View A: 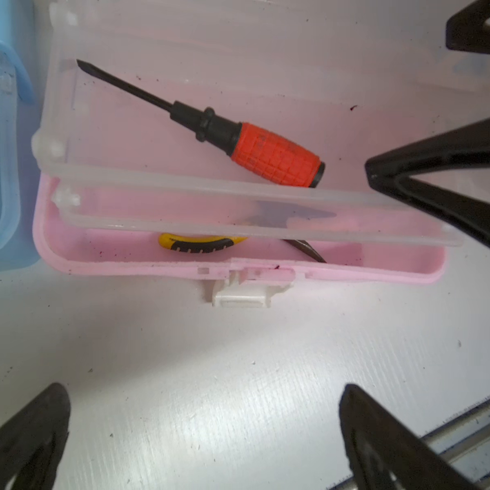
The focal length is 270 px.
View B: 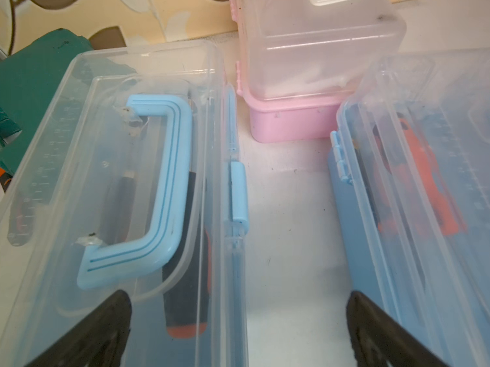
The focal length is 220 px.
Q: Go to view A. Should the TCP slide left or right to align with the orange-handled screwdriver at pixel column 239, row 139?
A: Right
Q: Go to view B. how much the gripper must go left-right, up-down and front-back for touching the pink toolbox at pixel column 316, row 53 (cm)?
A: 6.9cm to the right, 9.3cm up and 15.8cm forward
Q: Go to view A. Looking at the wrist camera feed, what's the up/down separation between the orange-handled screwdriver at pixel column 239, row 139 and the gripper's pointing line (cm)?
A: 6.7cm up
